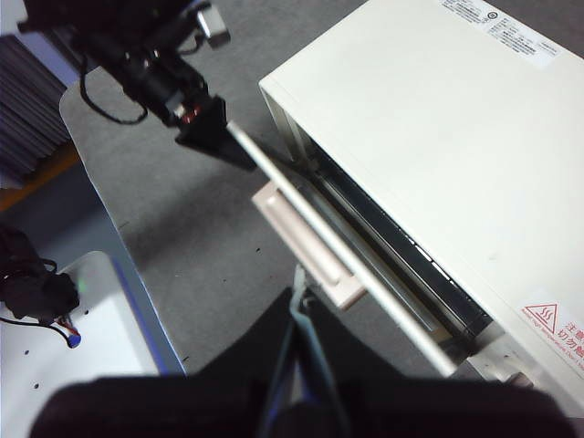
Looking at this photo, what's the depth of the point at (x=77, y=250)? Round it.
About 1.50 meters.
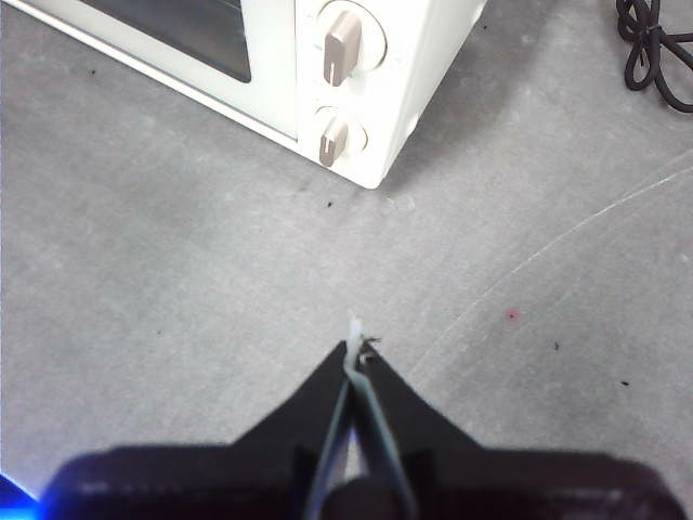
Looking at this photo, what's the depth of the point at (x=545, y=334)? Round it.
About 0.35 meters.
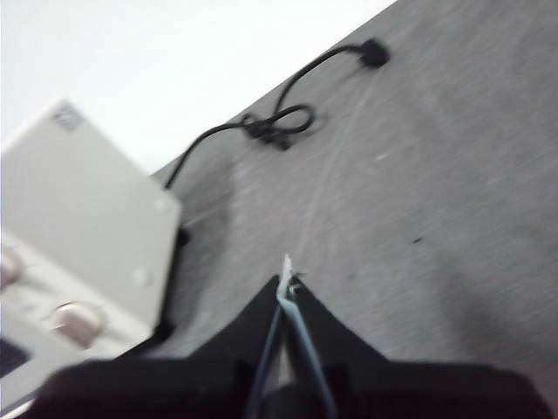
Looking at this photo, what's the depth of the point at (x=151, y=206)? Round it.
About 0.44 meters.
